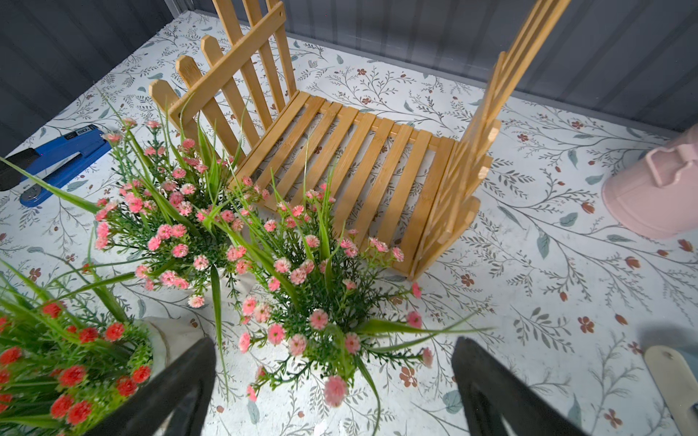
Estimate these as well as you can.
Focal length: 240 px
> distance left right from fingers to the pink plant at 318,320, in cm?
left 1.3 centimeters
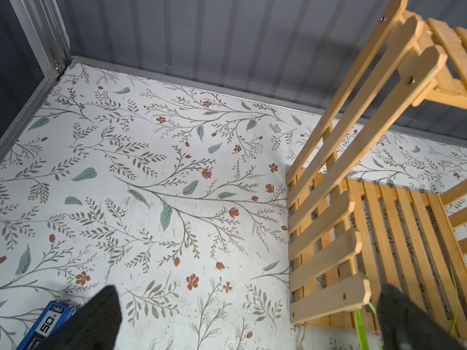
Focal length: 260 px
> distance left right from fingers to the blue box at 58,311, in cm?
left 18.9 centimeters
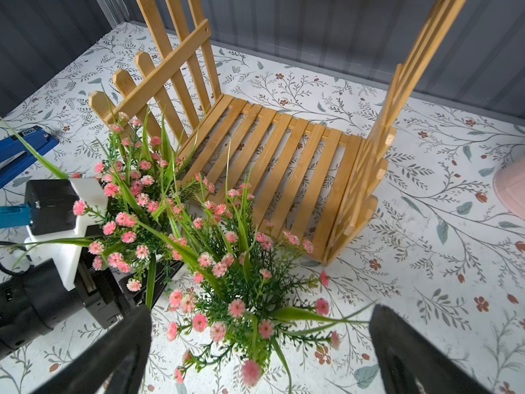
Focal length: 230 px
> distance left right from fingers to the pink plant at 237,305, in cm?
left 1.9 centimeters
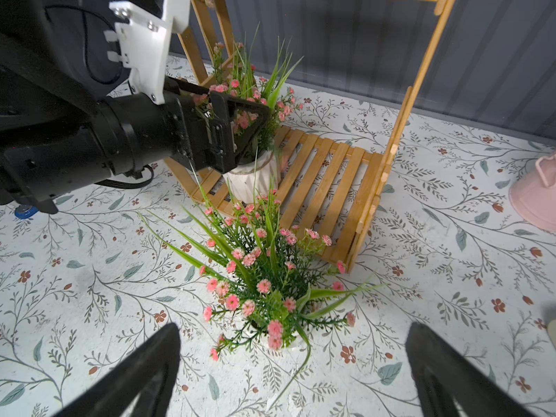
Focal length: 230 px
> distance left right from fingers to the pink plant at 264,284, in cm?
left 2.7 centimeters
